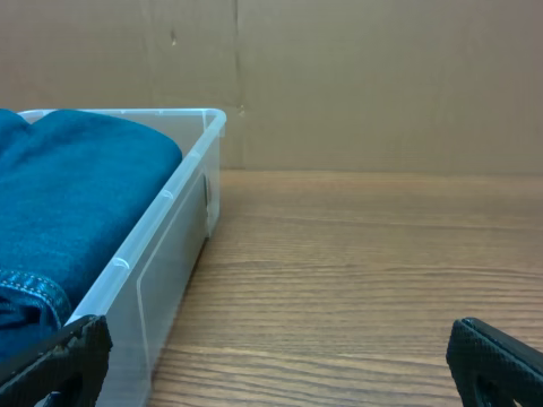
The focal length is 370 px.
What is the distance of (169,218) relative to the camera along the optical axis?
27.1cm

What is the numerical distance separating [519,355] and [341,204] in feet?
1.508

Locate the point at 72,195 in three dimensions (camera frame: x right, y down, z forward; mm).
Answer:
(-154, -7, 286)

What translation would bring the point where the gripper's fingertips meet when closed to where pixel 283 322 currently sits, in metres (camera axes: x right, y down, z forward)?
(0.009, 0.074, 0.237)

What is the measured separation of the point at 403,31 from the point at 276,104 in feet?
0.709

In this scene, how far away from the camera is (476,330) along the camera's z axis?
0.082 meters

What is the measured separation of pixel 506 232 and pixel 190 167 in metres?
0.389

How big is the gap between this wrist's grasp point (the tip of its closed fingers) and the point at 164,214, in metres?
0.181

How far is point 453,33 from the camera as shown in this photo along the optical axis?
1.717 feet

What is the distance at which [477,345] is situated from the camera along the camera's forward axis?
80 mm

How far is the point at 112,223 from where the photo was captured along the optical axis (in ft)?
0.887

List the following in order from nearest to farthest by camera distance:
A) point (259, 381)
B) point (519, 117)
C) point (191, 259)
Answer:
point (259, 381)
point (191, 259)
point (519, 117)

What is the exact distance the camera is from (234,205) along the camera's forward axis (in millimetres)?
529

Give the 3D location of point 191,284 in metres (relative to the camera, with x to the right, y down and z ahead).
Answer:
(-0.083, 0.084, 0.383)

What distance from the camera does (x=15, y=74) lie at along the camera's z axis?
2.006ft

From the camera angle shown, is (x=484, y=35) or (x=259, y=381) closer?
(x=259, y=381)

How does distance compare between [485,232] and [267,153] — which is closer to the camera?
[485,232]

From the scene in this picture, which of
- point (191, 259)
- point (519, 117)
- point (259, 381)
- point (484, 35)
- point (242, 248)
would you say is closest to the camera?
point (259, 381)

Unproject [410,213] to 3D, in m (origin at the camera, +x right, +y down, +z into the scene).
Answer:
(0.189, 0.013, 0.495)

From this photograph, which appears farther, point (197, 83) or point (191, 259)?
point (197, 83)

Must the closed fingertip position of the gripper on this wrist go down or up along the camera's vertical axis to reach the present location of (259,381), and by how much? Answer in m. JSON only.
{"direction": "down", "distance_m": 0.102}

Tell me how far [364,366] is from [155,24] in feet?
1.790

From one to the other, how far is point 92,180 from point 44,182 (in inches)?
1.49

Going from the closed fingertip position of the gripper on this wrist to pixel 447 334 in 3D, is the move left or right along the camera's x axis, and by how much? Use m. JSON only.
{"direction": "right", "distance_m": 0.151}

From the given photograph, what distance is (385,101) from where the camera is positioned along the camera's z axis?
0.575 meters

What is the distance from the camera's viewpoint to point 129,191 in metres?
0.312

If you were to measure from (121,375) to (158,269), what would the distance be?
7.4 centimetres
